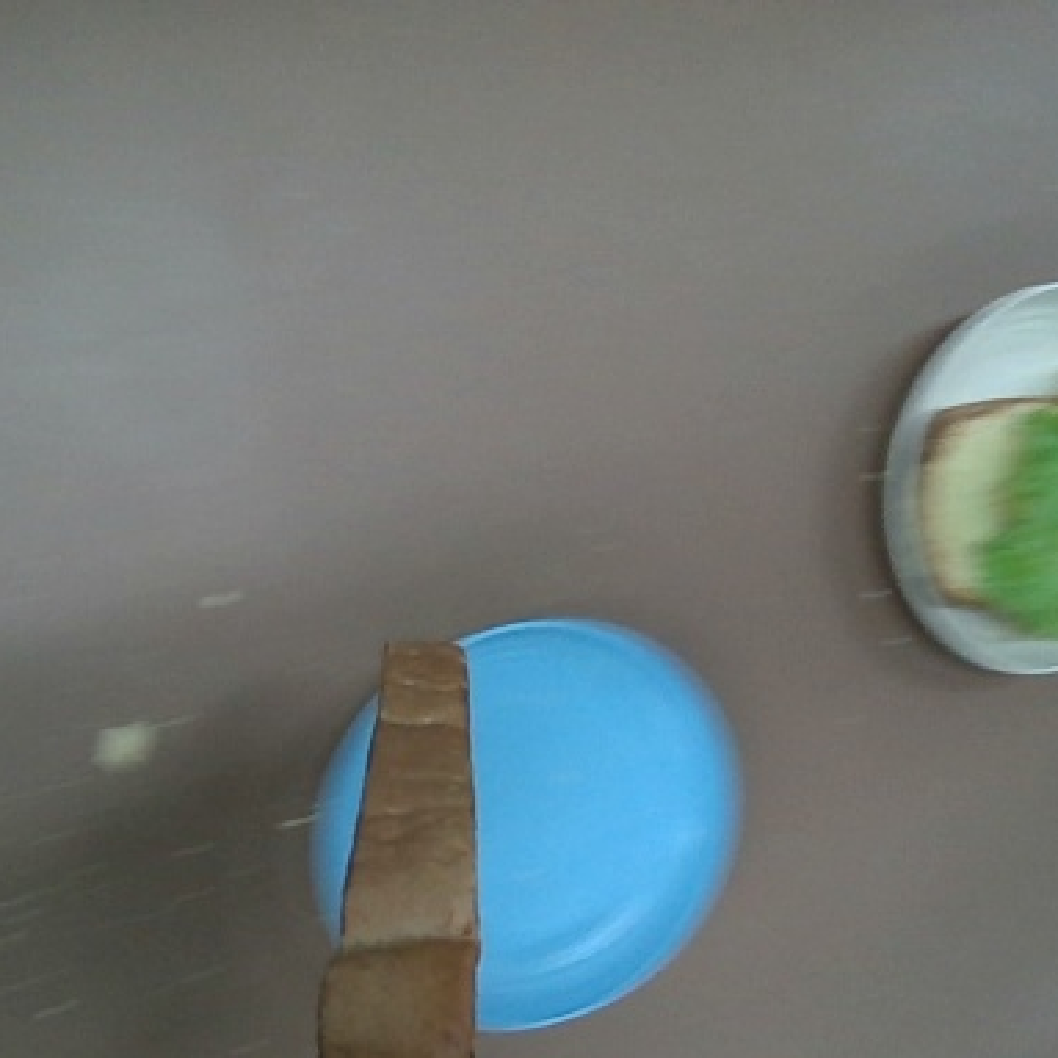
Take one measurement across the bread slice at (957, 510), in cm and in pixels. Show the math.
Real span ≈ 9.4 cm
Opposite edges: (932, 579), (999, 398)
Apparent span = √((999 - 932)² + (579 - 398)²) = 193 px
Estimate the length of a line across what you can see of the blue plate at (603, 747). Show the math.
Real span ≈ 18.8 cm
Opposite edges: (597, 623), (613, 998)
Apparent span = √((613 - 597)² + (998 - 623)²) = 375 px
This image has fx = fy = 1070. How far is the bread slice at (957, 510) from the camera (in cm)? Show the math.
Distance from the camera = focal length × real span / apparent span = 1070 × 9.4 / 193 = 52.1 cm
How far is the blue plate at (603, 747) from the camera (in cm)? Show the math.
Distance from the camera = focal length × real span / apparent span = 1070 × 18.8 / 375 = 53.6 cm
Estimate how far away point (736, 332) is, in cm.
50.6
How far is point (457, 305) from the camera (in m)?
0.47
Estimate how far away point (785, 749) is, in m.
0.56
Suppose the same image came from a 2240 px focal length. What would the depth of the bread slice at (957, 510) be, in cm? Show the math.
Distance from the camera = focal length × real span / apparent span = 2240 × 9.4 / 193 = 109.1 cm
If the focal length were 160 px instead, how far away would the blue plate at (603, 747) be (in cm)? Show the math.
Distance from the camera = focal length × real span / apparent span = 160 × 18.8 / 375 = 8.0 cm
